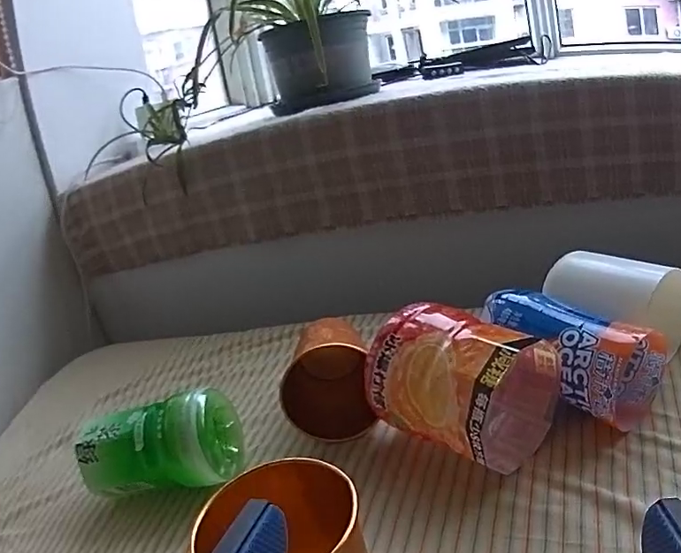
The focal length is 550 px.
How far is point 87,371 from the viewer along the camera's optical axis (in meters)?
0.602

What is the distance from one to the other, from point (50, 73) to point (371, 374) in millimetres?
710

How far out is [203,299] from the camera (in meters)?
0.702

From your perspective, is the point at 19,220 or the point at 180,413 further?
the point at 19,220

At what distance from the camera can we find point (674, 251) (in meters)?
0.501

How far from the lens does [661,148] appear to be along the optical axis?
469 millimetres

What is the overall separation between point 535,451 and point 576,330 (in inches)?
3.09

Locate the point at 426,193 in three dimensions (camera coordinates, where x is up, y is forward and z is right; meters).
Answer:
(0.088, 0.566, 0.088)

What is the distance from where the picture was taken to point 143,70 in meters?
0.896

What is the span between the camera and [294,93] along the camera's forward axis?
0.673 m

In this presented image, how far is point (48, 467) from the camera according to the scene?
0.432 m

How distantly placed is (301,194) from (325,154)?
0.055 meters

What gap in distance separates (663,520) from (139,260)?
719 mm

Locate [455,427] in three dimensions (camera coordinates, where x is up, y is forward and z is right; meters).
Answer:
(-0.079, 0.273, 0.060)

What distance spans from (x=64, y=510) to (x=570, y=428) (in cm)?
38.7

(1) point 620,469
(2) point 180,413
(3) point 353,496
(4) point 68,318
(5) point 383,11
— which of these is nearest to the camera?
(3) point 353,496

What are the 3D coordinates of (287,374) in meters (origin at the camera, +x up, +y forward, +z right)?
(-0.063, 0.351, -0.035)

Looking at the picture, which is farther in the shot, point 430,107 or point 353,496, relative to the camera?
point 430,107

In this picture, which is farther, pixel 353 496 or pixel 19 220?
pixel 19 220

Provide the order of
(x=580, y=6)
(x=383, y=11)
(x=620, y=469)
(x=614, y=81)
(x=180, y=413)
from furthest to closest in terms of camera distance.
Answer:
(x=383, y=11)
(x=580, y=6)
(x=614, y=81)
(x=180, y=413)
(x=620, y=469)

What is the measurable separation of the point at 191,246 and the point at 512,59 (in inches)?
22.82

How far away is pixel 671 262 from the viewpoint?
505 millimetres

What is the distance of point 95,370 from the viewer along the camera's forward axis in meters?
0.599
